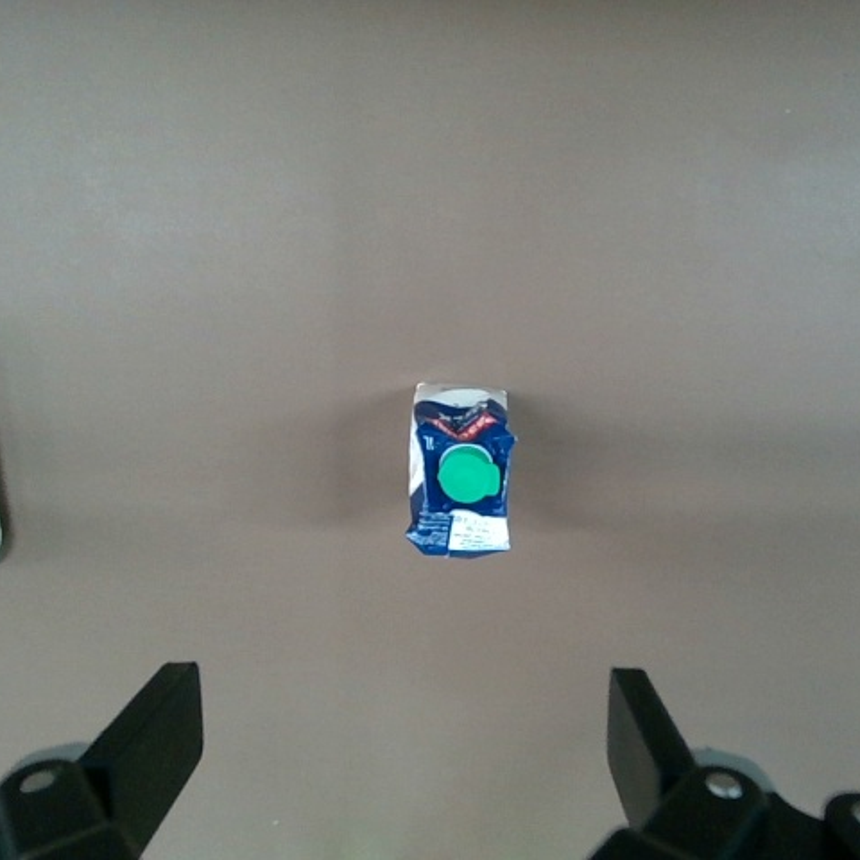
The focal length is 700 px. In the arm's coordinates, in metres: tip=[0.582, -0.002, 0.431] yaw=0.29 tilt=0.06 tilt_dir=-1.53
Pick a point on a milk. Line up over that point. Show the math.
Milk: at (457, 470)
Where the gripper would land: (441, 462)
Offset right in the picture ≈ 0.009 m
Offset up in the picture ≈ -0.004 m
Picture right, in the arm's axes = (cos(yaw), sin(yaw)) = (cos(0.29), sin(0.29)) = (0.958, 0.286)
Picture up, in the arm's axes = (-sin(yaw), cos(yaw)) = (-0.286, 0.958)
Move = offset right · picture right + offset up · picture up = 0.009 · (0.958, 0.286) + (-0.004) · (-0.286, 0.958) = (0.010, -0.001) m
Target = tip + move = (0.582, -0.002) + (0.010, -0.001) = (0.592, -0.003) m
Length of the move = √(0.010² + (-0.001)²) = 0.010 m
Lined up to begin with (within 0.02 m)? 0.010 < 0.02, so yes
